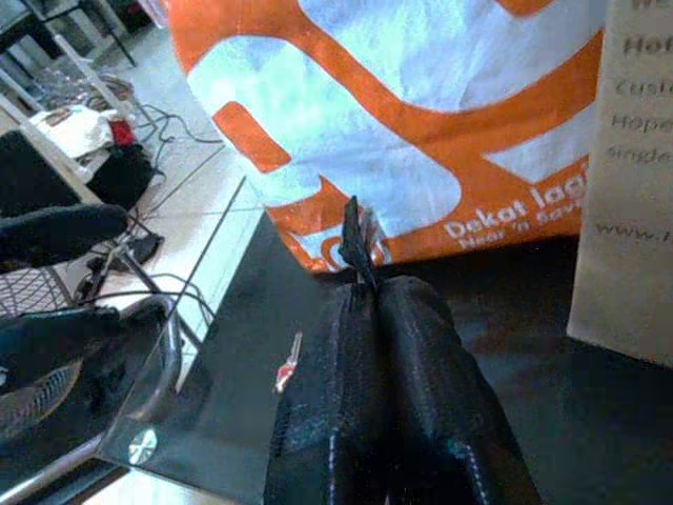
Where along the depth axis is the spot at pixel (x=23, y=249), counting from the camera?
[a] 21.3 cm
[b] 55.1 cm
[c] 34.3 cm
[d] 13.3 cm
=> a
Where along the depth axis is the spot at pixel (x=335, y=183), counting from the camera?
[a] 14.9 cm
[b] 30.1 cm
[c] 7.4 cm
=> b
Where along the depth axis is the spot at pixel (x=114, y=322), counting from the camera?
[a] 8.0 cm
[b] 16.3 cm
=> b
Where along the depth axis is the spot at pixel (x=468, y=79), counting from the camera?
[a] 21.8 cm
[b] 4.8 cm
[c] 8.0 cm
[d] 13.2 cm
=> a
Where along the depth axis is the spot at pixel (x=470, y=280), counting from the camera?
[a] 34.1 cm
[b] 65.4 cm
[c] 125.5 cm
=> a
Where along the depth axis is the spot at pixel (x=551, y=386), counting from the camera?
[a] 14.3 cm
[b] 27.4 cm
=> b
